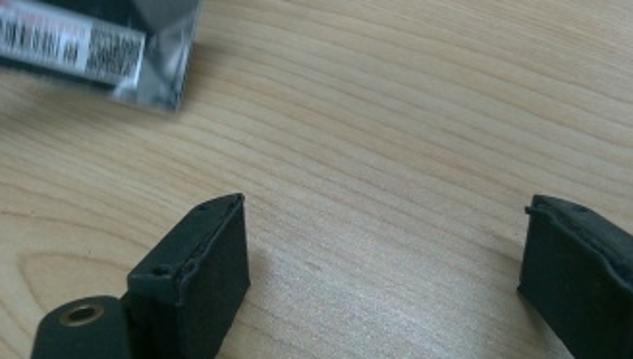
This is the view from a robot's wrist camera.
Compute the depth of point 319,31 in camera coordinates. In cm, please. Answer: The depth is 15.2 cm.
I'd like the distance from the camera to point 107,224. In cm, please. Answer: Roughly 11.7 cm.
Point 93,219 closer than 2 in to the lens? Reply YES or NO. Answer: NO
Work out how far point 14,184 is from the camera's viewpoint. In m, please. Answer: It's about 0.126 m away.
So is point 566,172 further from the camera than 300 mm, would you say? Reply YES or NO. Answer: NO
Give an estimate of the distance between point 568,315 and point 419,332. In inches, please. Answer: Approximately 1.4 in.
